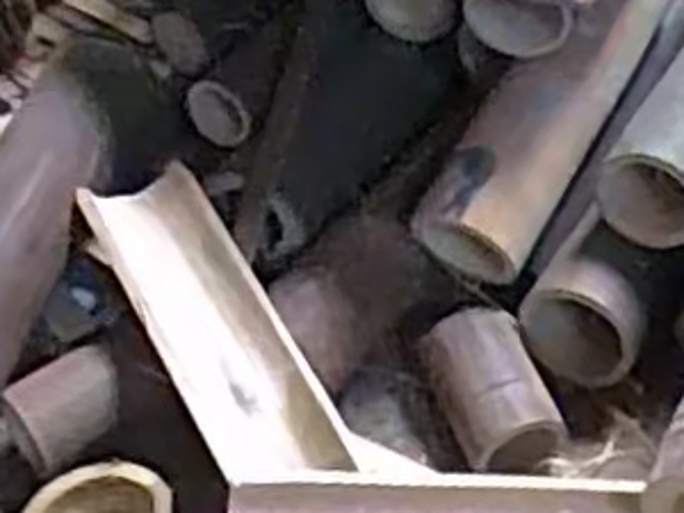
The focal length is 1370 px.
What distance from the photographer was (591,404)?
828 millimetres

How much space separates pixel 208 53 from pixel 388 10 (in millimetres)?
139

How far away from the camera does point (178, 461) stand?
2.533 ft

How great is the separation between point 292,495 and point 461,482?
8.7 centimetres

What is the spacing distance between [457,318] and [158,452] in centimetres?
18.6

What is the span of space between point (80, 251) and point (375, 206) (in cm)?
17.9

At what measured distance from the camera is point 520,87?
0.84 meters

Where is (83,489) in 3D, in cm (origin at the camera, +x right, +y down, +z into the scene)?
(-13.0, 11.8, 72.6)

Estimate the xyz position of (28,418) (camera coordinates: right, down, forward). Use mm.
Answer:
(-170, 88, 784)

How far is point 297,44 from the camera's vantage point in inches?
35.57

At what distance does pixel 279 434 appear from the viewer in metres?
0.77

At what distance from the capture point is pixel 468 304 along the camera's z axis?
32.98 inches

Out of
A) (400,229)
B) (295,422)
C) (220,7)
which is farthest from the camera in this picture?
(220,7)

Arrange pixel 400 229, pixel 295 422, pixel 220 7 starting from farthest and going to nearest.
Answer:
1. pixel 220 7
2. pixel 400 229
3. pixel 295 422

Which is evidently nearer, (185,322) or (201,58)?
(185,322)

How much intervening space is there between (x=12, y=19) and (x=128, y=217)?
242mm

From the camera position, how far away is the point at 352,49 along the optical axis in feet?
3.02

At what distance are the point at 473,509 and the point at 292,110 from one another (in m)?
0.31

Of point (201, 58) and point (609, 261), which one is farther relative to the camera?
point (201, 58)

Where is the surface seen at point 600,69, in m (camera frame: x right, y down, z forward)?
(0.161, -0.117, 0.836)

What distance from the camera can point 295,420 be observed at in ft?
2.52

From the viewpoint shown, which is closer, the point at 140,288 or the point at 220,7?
the point at 140,288

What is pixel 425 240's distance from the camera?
32.29 inches
